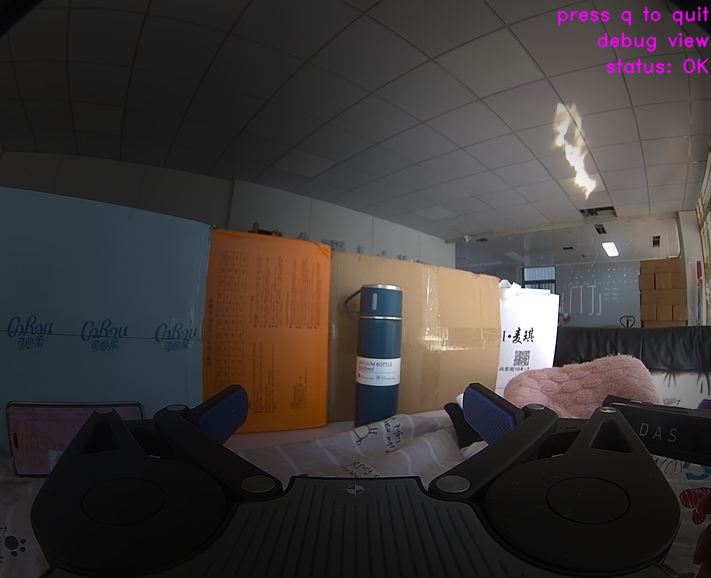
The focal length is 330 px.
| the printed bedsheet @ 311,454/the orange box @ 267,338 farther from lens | orange box |
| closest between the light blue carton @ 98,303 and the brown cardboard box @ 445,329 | light blue carton |
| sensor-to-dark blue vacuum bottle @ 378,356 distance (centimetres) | 45.8 |
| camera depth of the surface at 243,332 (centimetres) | 42.8 |
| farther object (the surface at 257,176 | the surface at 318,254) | surface at 257,176 |
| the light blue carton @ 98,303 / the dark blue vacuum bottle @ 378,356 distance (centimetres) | 35.7 |
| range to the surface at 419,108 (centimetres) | 228.7 |
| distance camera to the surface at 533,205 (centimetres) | 393.8 |
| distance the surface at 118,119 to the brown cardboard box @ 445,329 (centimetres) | 327.5 |
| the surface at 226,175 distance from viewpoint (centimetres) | 358.4 |
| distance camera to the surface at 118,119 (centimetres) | 208.9 |
